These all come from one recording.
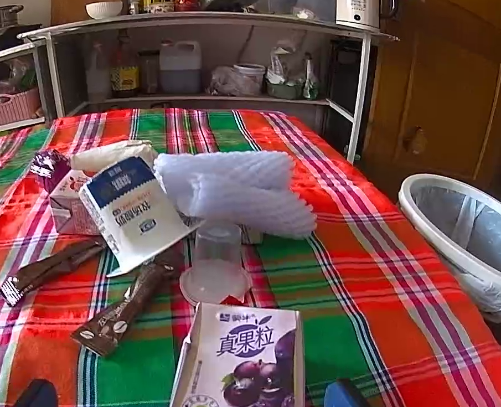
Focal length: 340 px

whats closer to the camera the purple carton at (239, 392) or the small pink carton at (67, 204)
purple carton
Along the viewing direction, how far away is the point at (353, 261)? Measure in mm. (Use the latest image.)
253
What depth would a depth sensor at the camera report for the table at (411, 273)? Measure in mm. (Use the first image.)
250
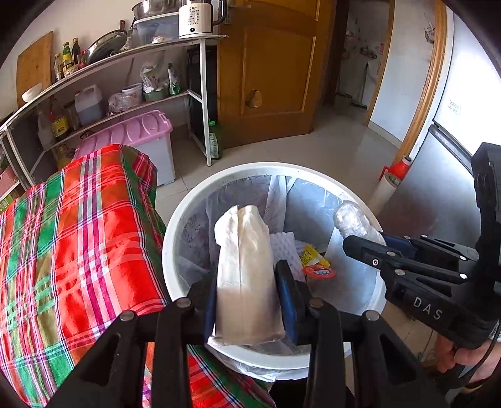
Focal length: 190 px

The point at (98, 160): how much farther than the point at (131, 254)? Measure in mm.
97
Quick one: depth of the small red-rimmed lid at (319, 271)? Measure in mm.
232
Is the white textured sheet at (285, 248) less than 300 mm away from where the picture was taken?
yes
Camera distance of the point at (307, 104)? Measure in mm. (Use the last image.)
1195
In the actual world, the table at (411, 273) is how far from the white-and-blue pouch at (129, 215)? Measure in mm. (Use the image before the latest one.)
215
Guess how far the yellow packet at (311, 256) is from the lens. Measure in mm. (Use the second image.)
267
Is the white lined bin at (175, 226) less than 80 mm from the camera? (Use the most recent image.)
no
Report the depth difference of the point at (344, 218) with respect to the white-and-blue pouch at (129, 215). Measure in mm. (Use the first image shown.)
123
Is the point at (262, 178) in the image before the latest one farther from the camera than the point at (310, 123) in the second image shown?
no
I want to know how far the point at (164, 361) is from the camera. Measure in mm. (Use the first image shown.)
159
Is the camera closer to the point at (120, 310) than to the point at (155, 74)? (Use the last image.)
yes
